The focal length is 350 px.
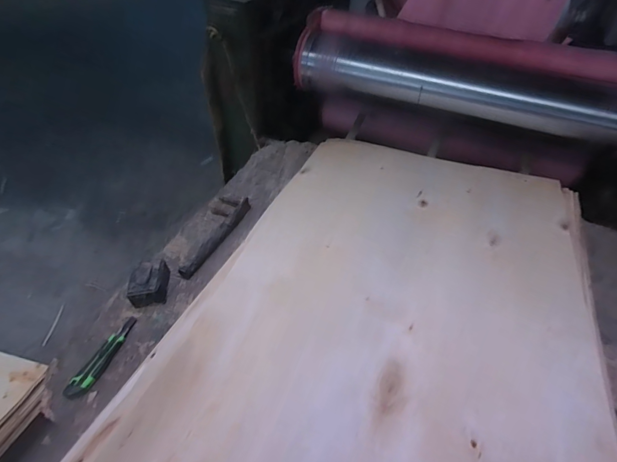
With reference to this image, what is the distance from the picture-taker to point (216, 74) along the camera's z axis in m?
1.315

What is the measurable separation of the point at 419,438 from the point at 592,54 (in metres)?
1.270

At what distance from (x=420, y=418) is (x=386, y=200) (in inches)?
23.87

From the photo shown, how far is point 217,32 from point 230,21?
0.065 m

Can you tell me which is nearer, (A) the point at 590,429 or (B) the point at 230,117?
(A) the point at 590,429

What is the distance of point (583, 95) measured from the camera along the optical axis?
1.014m

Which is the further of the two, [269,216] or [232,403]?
[269,216]

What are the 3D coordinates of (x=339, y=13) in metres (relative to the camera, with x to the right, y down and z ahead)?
(0.119, -0.792, 1.316)

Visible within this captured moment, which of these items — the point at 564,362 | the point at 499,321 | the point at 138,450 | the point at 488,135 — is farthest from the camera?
the point at 488,135

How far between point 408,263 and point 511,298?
24.8 cm

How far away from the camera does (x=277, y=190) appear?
1.191 metres

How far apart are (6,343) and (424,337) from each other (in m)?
1.715

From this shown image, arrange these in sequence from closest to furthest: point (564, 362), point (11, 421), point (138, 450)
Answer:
point (138, 450) < point (564, 362) < point (11, 421)

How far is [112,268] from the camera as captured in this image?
186.0 cm

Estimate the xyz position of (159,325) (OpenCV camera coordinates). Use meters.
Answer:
(-0.345, 0.221, 0.837)

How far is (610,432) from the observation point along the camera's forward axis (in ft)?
1.934

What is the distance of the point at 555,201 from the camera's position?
3.454ft

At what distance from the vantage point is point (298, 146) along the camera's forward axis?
53.96 inches

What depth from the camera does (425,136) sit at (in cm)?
137.9

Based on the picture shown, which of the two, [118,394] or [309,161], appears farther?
[309,161]

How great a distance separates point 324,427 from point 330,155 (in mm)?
883

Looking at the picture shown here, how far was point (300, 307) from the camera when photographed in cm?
76.6

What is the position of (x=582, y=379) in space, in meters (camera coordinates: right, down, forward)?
(0.535, 0.291, 0.642)
